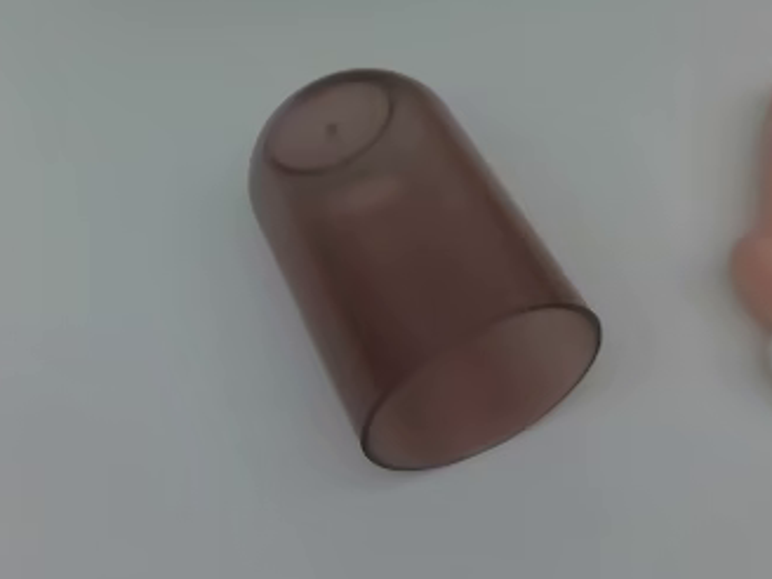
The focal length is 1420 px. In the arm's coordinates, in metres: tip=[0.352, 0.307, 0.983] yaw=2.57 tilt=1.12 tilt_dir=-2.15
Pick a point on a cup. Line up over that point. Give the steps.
Cup: at (417, 269)
Spot straight below the gripper: below the image
Error right in the image ≈ 0.026 m
Error up in the image ≈ 0.135 m
Image right, in the arm's axes = (cos(yaw), sin(yaw)) = (cos(2.57), sin(2.57)) = (-0.841, 0.541)
Image up, in the arm's axes = (-sin(yaw), cos(yaw)) = (-0.541, -0.841)
Move = error right * image right + error up * image up = 0.026 * (-0.841, 0.541) + 0.135 * (-0.541, -0.841) = (-0.095, -0.099) m
New position = tip + move = (0.352, 0.307) + (-0.095, -0.099) = (0.257, 0.208) m
Distance to move = sqrt((-0.095)^2 + (-0.099)^2) = 0.137 m
Already lined up (within 0.02 m)? 0.137 >= 0.02, so no
